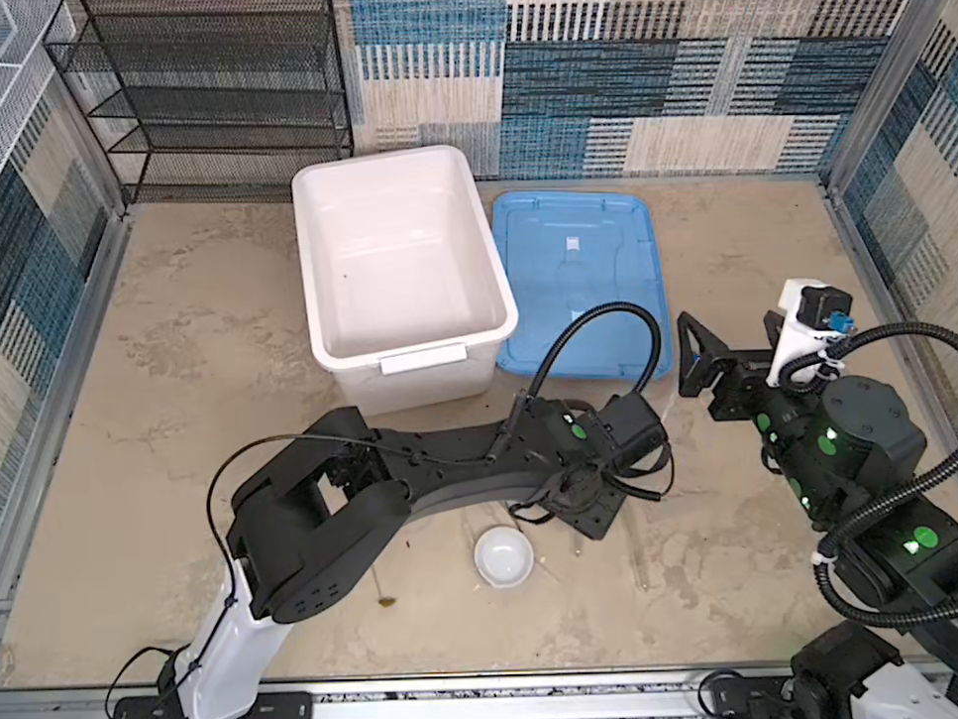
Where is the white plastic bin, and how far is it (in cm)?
(409, 305), 107.0 cm
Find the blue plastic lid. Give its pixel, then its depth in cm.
(556, 257), 113.9 cm
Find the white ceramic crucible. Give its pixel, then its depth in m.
(503, 555), 0.844 m
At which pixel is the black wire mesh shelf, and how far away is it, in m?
(191, 90), 1.123 m
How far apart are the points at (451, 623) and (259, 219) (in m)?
0.671
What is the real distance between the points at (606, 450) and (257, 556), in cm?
33.4
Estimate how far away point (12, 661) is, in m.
0.786
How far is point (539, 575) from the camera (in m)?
0.839
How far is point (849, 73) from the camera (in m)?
1.135
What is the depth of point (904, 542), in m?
0.535
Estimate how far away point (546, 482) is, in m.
0.618
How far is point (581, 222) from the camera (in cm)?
118.6
